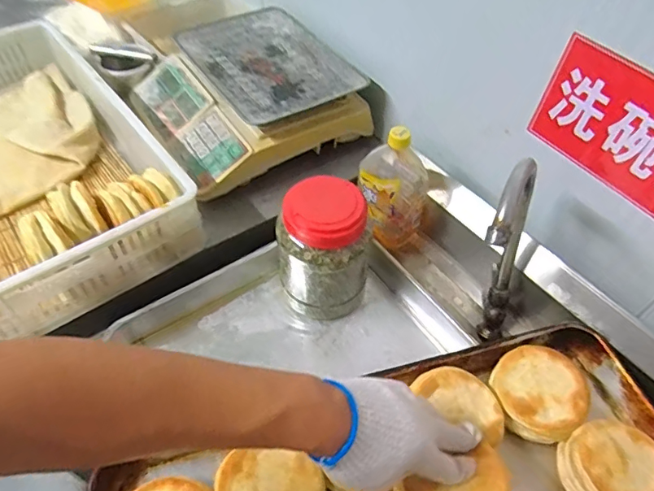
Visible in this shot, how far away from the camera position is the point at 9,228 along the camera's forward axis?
0.769m

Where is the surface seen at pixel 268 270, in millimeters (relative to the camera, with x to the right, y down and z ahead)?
(-92, 39, 769)

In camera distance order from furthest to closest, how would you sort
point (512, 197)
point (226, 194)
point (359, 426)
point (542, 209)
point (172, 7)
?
point (172, 7) → point (226, 194) → point (542, 209) → point (512, 197) → point (359, 426)

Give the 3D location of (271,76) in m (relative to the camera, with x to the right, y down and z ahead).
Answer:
(-0.106, -0.321, 0.926)

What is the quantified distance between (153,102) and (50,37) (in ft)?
0.966

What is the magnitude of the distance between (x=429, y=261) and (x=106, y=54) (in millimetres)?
818

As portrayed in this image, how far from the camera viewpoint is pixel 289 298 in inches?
28.83

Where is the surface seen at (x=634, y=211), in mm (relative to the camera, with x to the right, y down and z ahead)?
(390, -43, 616)

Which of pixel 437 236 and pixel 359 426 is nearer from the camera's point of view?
pixel 359 426

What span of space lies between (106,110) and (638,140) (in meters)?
0.832

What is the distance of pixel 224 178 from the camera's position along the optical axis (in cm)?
80.5

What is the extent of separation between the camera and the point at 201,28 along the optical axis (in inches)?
41.29

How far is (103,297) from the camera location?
68.5 cm

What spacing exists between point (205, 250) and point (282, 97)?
31.2 centimetres

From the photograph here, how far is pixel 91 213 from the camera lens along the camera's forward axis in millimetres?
704

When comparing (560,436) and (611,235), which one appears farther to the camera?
(611,235)

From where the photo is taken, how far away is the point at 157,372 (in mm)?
312

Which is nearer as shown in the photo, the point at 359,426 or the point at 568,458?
the point at 359,426

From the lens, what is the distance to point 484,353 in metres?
0.608

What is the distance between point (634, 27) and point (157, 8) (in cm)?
111.2

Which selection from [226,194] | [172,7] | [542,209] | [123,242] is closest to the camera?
[123,242]

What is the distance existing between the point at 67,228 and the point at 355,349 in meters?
0.429

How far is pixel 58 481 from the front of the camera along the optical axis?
4.294 ft
